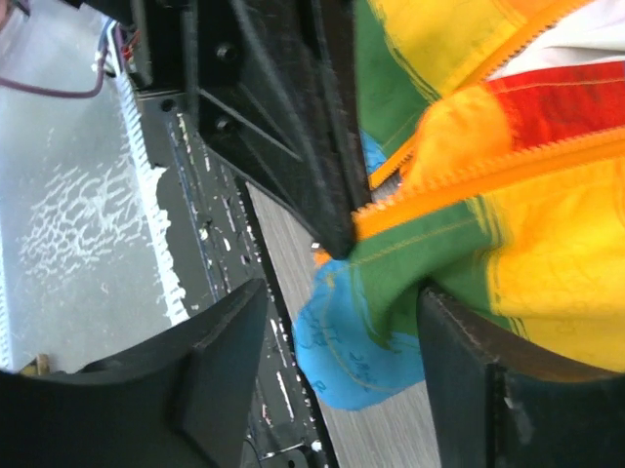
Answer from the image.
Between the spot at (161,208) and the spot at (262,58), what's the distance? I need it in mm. It comes to 355 mm.
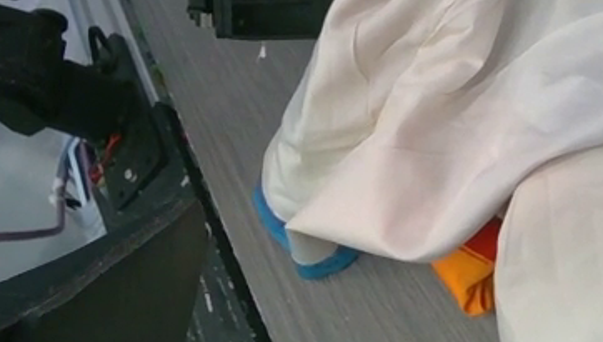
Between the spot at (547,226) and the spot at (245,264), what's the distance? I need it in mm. It comes to 280 mm.
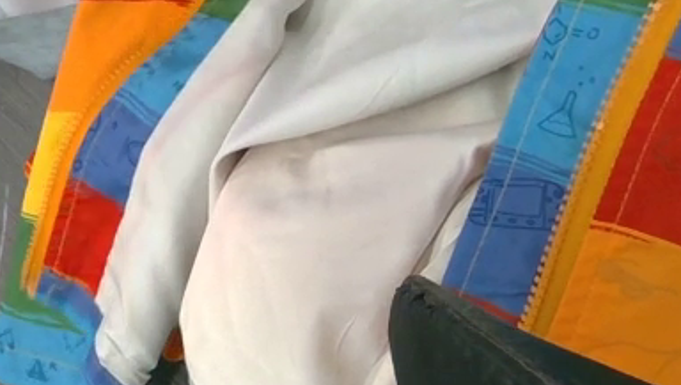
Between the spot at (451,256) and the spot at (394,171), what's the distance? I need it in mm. It comes to 35 mm.
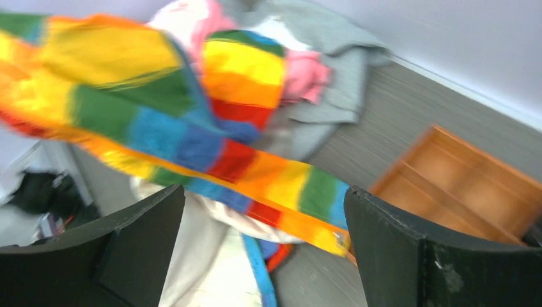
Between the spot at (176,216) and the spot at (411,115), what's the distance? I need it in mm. It comes to 520 mm.
